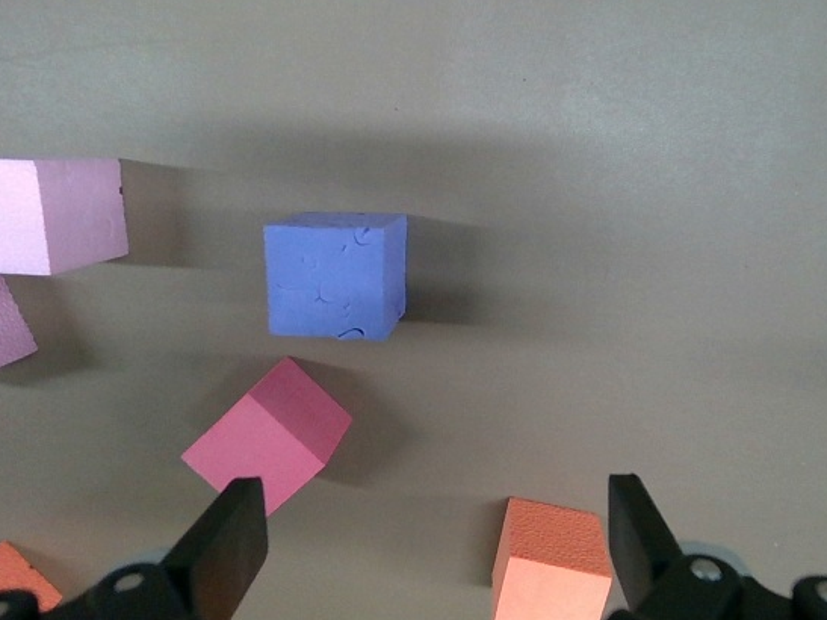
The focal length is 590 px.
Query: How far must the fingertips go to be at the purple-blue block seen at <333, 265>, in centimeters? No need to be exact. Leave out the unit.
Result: 16
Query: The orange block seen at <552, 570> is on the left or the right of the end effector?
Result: right
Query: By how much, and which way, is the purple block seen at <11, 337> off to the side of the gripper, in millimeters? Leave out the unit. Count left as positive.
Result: 280
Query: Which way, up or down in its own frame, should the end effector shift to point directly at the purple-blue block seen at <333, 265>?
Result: up
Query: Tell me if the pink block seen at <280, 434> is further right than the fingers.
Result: no
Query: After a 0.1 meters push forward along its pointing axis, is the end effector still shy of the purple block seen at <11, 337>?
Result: yes
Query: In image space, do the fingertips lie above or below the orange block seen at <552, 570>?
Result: above
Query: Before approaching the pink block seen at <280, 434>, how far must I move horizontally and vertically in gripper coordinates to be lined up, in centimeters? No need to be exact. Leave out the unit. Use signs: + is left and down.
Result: [10, 5]
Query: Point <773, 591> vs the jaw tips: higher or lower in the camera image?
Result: lower
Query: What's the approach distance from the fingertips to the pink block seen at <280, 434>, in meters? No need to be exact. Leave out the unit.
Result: 0.15
